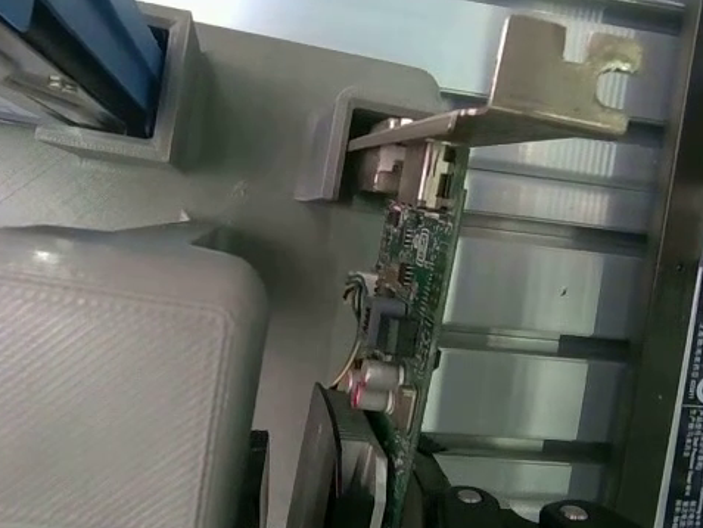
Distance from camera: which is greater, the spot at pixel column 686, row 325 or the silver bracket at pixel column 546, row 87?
That would be the spot at pixel column 686, row 325.
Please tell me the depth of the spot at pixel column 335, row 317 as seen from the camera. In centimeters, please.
Approximately 20 cm.
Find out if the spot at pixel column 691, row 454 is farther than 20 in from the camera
No
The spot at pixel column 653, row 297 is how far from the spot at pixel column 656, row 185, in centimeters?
My estimate is 4 cm.
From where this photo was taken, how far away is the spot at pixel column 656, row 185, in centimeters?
Somewhere near 22 cm.
